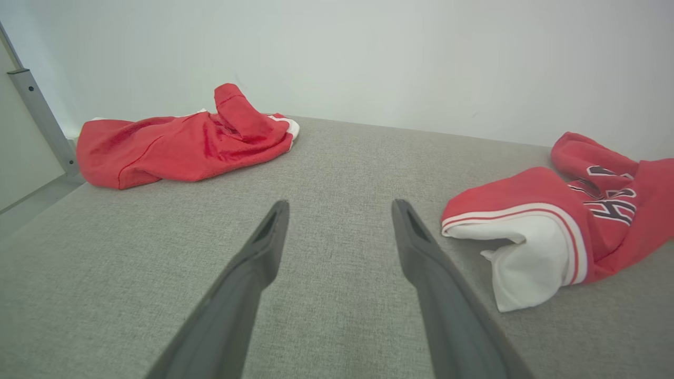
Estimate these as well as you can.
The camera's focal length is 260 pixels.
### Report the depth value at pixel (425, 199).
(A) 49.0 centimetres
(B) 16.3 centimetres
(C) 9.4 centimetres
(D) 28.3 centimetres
(D) 28.3 centimetres

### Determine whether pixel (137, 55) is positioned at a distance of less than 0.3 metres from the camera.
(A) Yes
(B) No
(B) No

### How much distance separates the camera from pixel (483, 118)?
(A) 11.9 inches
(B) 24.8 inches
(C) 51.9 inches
(B) 24.8 inches

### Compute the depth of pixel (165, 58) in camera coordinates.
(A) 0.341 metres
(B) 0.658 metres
(B) 0.658 metres

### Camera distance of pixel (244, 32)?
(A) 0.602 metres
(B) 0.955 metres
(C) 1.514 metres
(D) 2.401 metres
(A) 0.602 metres

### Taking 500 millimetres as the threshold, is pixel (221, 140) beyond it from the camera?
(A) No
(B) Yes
(A) No

